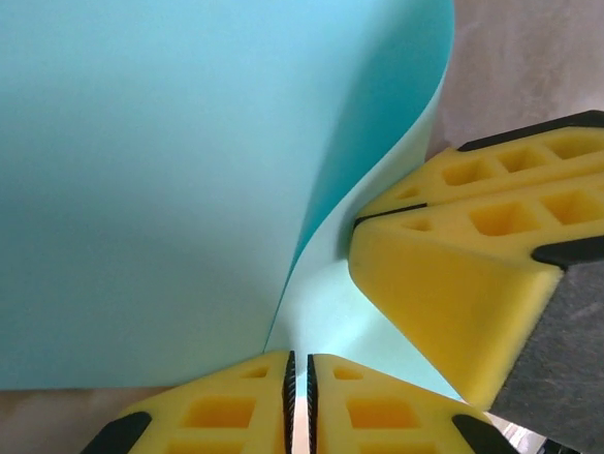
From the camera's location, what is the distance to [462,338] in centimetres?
7.4

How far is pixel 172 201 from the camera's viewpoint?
67 mm

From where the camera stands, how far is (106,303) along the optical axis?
64 millimetres

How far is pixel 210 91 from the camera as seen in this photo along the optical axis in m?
0.066

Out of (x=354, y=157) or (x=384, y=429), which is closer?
(x=384, y=429)

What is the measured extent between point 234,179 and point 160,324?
2.9cm

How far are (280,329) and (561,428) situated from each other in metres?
0.058

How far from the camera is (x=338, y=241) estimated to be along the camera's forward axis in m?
0.094

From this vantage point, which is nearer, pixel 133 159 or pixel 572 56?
pixel 133 159

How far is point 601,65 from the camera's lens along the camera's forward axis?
0.187 metres

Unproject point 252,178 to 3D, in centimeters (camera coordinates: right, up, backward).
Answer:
(-0.9, 0.9, -7.6)

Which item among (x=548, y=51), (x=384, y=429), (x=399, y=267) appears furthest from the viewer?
(x=548, y=51)

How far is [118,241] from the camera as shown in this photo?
0.206 feet

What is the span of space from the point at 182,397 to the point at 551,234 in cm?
6.8

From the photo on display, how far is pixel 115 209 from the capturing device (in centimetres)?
6.1

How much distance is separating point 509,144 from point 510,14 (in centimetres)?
5.2

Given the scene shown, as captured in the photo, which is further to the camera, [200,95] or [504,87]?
[504,87]

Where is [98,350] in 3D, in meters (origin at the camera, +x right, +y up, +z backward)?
(-0.033, -0.020, -0.065)

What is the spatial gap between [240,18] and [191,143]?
0.022 m

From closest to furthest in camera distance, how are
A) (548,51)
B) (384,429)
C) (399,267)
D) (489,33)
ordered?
1. (384,429)
2. (399,267)
3. (489,33)
4. (548,51)

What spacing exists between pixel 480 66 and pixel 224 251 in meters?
0.096

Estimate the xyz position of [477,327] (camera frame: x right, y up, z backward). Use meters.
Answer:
(0.030, -0.017, -0.070)

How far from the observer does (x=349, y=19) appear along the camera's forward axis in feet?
0.265
